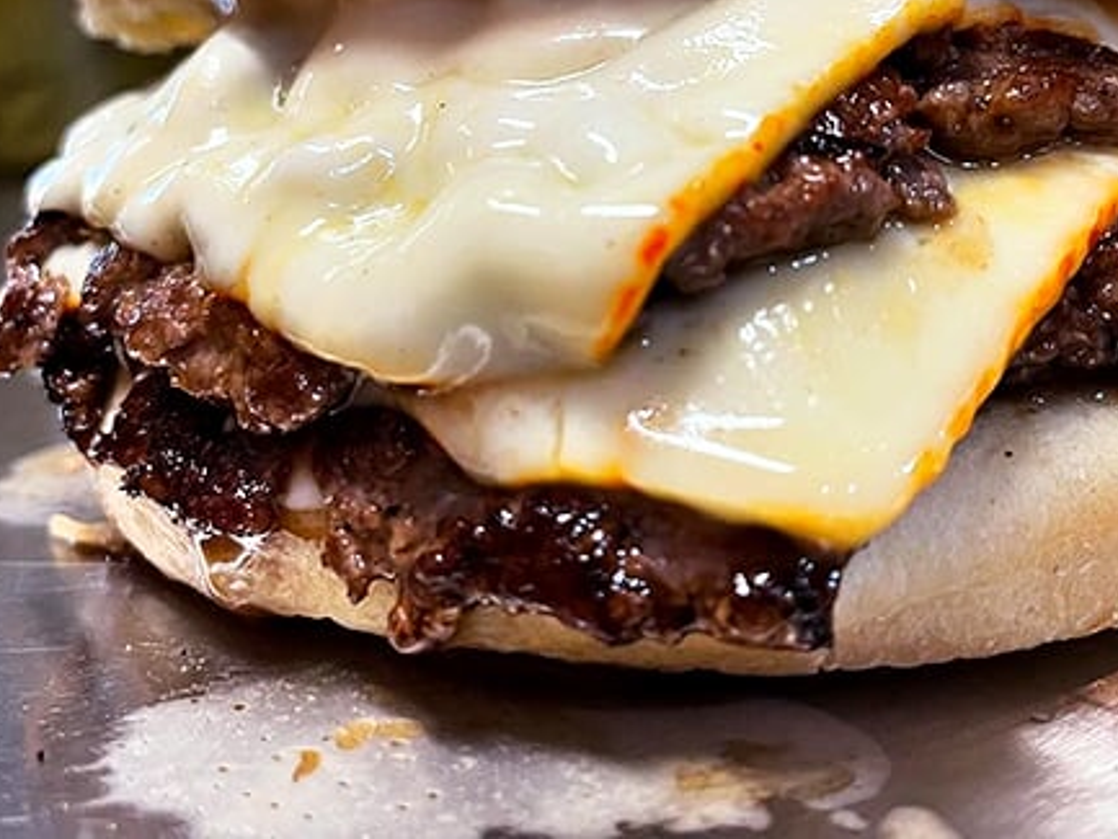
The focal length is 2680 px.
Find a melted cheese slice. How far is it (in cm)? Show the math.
Pixel: (481, 156)
Endpoints: (40, 202), (954, 16)
Size in the image = sqrt((954 - 40)^2 + (202 - 16)^2) = 933 px
True size ≈ 7.7 cm
Depth = focal length * true size / size in the image = 2680 * 7.7 / 933 = 22.1 cm
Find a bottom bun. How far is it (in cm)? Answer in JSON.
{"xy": [946, 558], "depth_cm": 22.2}
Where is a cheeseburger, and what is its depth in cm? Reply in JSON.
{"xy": [703, 135], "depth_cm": 21.3}
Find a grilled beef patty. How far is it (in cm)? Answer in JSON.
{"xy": [814, 192], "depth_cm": 21.5}
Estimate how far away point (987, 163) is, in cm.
23.4
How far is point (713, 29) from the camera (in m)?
0.222
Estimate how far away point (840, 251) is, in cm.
22.2
